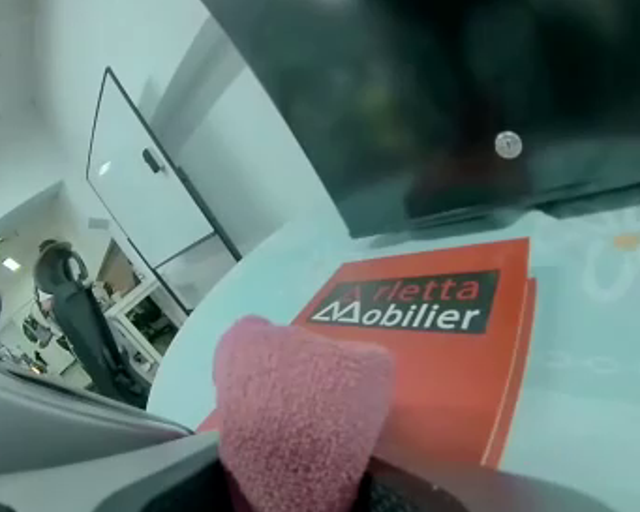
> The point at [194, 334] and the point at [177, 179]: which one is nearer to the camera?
The nearer one is the point at [194, 334].
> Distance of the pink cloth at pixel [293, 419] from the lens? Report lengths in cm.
About 6.0 centimeters.
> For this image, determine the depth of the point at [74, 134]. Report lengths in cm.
The camera is 177.5 centimeters from the point at [74, 134].
